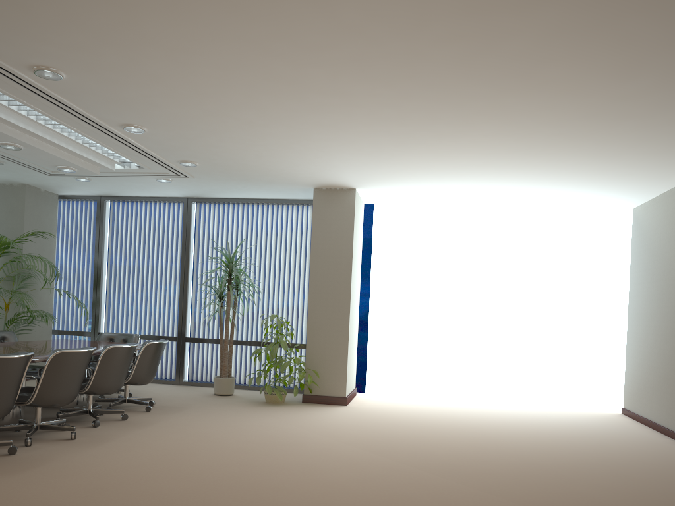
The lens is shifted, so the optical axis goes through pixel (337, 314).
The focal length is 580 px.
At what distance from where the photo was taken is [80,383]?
5494 mm

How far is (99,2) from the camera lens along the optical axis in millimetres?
3395

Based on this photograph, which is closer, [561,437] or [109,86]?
[109,86]

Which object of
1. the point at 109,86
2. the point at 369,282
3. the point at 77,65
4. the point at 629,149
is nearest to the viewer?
the point at 77,65

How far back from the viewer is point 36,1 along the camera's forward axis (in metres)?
3.42

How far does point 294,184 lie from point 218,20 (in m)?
4.48

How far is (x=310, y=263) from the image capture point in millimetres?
8226

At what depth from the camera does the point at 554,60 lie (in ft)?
12.7

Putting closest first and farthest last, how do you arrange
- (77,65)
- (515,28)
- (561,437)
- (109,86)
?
1. (515,28)
2. (77,65)
3. (109,86)
4. (561,437)

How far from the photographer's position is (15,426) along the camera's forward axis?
5324 millimetres

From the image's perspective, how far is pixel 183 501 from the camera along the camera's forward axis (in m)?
3.85

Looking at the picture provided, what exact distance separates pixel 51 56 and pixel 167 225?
5.41 metres

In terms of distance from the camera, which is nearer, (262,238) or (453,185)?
(453,185)

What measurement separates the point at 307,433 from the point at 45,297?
5766 millimetres

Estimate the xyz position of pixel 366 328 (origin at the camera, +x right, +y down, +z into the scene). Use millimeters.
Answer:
(1778, 826, 35226)

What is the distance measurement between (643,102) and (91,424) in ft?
19.1

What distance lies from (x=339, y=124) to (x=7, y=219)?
6210 mm

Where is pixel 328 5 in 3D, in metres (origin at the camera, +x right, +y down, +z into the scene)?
(-0.05, -1.76, 3.31)

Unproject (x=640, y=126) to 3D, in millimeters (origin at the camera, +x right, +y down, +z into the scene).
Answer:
(2641, -1640, 5068)

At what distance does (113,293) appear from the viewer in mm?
9680

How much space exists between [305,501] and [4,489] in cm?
202

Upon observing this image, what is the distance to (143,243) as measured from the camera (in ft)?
31.7

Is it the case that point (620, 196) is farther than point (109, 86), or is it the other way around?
point (620, 196)
